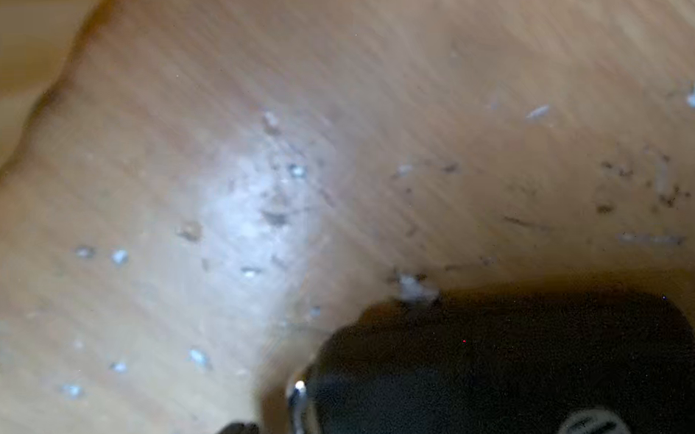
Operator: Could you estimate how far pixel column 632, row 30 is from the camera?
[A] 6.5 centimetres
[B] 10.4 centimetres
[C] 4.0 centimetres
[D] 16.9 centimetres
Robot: [A] 6.5 centimetres
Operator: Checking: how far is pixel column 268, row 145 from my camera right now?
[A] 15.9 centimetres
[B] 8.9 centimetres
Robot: [B] 8.9 centimetres
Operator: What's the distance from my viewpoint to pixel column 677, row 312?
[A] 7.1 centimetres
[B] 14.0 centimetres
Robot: [A] 7.1 centimetres
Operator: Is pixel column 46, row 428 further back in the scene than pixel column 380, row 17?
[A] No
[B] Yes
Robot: [B] Yes
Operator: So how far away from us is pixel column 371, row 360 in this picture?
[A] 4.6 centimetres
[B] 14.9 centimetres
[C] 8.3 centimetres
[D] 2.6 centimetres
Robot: [C] 8.3 centimetres
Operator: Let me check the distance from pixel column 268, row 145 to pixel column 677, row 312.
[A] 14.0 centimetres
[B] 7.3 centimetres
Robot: [B] 7.3 centimetres
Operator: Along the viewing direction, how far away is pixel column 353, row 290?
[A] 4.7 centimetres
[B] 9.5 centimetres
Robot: [B] 9.5 centimetres
